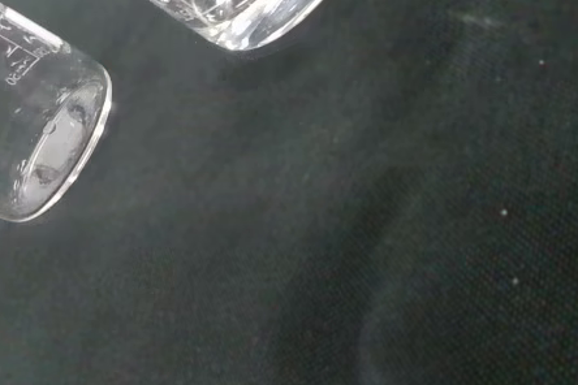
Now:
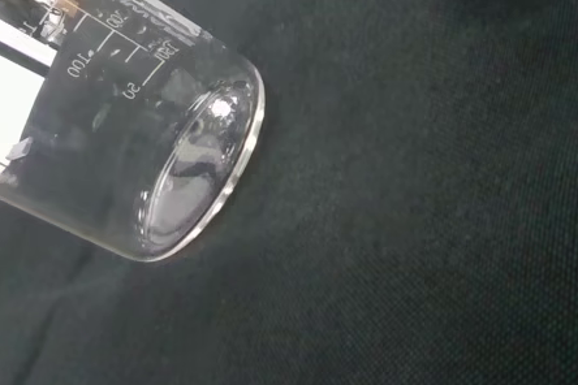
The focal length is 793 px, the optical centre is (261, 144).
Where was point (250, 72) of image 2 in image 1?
[102, 74]
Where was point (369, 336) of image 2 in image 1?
[126, 302]
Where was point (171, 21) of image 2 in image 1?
[38, 34]
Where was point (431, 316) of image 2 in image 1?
[156, 294]
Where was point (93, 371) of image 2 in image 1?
out of view
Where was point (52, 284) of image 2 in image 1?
out of view
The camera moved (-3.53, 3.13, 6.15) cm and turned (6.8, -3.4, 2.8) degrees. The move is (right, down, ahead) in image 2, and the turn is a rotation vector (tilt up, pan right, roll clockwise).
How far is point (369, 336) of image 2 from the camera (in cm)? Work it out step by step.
Match in image 1: (126, 302)
Lens distortion: small
Corrected for the turn = (126, 302) rotated by (-6.8, 3.4, -2.8) degrees = (181, 406)
Disparity in x = 181 − 369 = -188 px
Pixels from centre = 181 − 261 = -80 px
Depth = (focal length × move right − pixels from centre × move ahead) ÷ disparity = (793 × (-3.53) − (-80) × 6.15) ÷ (-188) = (-2799.29 − (-492)) ÷ (-188) = -2307.29 ÷ (-188) = 12.3 cm
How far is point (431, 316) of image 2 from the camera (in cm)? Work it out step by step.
Match in image 1: (156, 294)
Lens distortion: small
Corrected for the turn = (156, 294) rotated by (-6.8, 3.4, -2.8) degrees = (211, 397)
Disparity in x = 211 − 431 = -220 px
Pixels from centre = 211 − 261 = -50 px
Depth = (focal length × move right − pixels from centre × move ahead) ÷ disparity = (793 × (-3.53) − (-50) × 6.15) ÷ (-220) = (-2799.29 − (-307.5)) ÷ (-220) = -2491.79 ÷ (-220) = 11.3 cm
